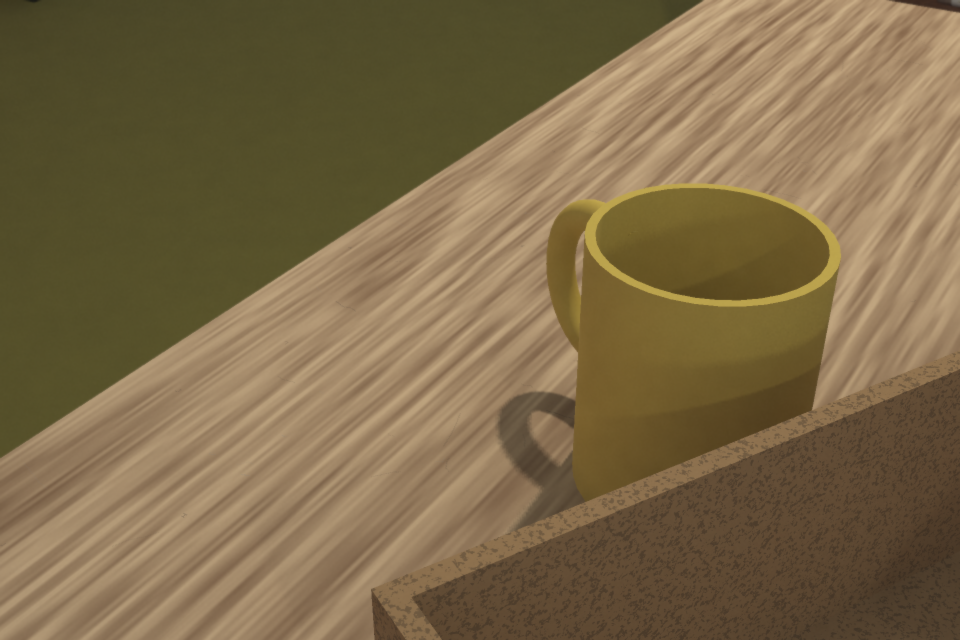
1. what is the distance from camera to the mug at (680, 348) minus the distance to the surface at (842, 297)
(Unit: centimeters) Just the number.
-15.3
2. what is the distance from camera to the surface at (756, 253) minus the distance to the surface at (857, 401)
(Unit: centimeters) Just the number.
8.0
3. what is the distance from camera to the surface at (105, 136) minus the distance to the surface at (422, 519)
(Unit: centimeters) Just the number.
179.5
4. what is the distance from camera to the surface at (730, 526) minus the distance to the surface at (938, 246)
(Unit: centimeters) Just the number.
-22.4
